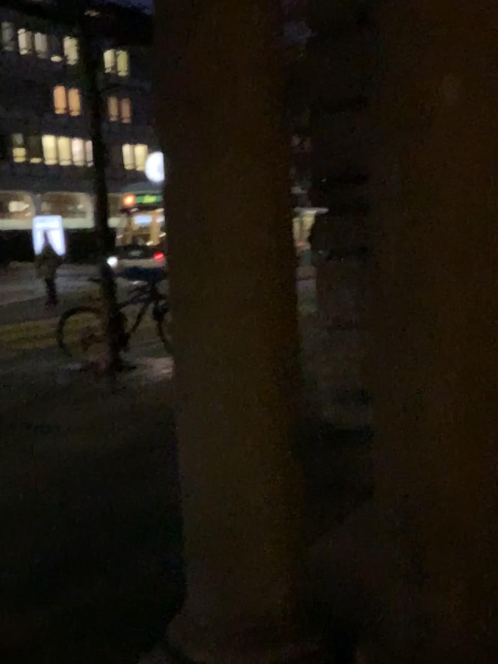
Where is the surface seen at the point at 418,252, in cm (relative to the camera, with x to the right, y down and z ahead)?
(46, -22, 268)

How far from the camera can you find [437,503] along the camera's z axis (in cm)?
271

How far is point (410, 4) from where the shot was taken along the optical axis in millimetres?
2649

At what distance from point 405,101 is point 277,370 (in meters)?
0.86

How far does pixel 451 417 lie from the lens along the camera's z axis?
266 centimetres

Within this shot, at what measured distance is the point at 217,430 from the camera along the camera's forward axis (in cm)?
301

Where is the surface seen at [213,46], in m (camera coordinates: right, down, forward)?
(-0.10, -0.82, 2.89)

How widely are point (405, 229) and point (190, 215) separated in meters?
0.67

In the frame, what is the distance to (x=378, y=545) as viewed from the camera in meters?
4.17

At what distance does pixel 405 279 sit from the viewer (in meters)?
2.72

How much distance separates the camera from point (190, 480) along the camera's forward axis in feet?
10.1

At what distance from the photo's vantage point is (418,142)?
2655mm

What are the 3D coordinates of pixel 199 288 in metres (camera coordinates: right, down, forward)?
(-0.15, -0.13, 3.00)

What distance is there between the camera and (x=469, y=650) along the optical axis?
2.73 metres
